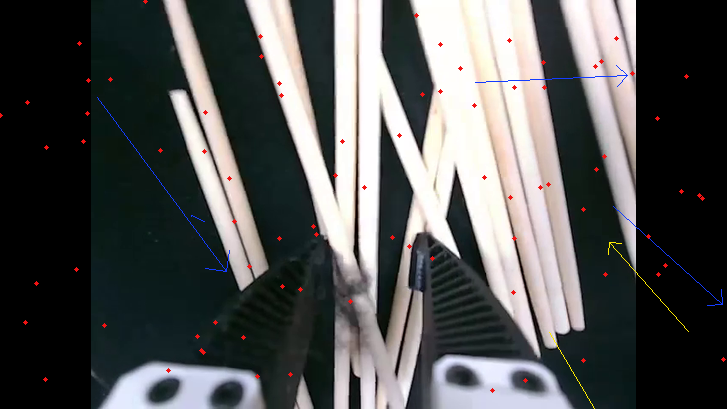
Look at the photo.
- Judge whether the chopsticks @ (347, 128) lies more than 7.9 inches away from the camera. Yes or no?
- no
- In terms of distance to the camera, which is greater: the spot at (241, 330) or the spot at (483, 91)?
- the spot at (483, 91)
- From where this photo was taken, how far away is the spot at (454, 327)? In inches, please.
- approx. 3.6 inches
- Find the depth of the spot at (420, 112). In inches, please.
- approx. 4.5 inches
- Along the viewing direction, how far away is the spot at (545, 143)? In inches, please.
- approx. 4.6 inches
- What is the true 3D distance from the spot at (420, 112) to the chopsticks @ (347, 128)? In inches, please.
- approx. 0.9 inches
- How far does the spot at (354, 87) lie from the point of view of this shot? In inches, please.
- approx. 4.4 inches
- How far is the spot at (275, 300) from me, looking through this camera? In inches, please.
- approx. 4.0 inches
